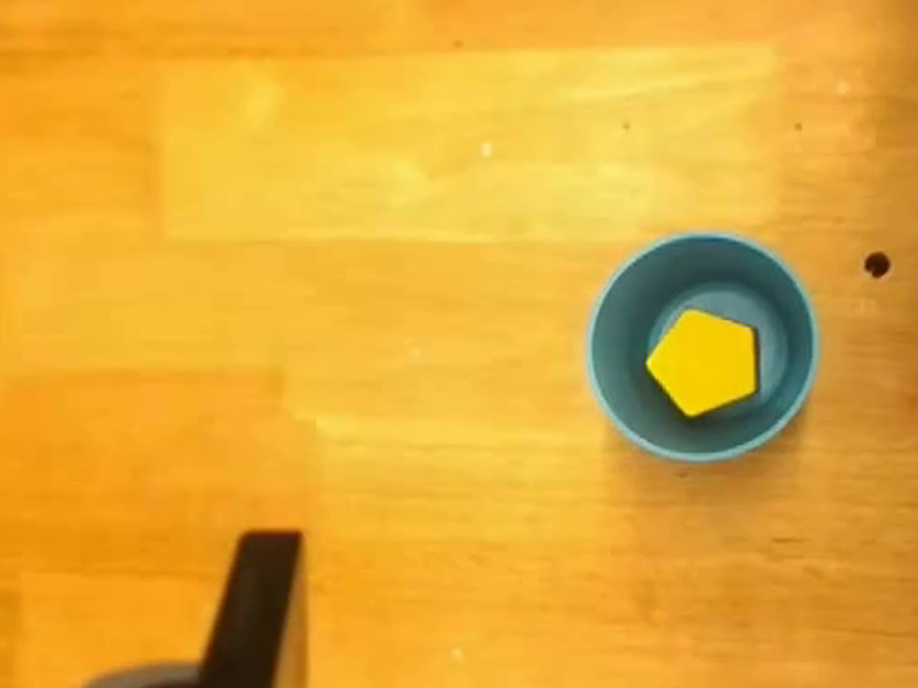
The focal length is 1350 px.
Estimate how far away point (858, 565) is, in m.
0.528
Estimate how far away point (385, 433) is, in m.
0.578
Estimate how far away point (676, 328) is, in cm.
49.3
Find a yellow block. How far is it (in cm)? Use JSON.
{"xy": [707, 354], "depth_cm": 49.0}
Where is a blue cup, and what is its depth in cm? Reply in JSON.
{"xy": [707, 271], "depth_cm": 51.2}
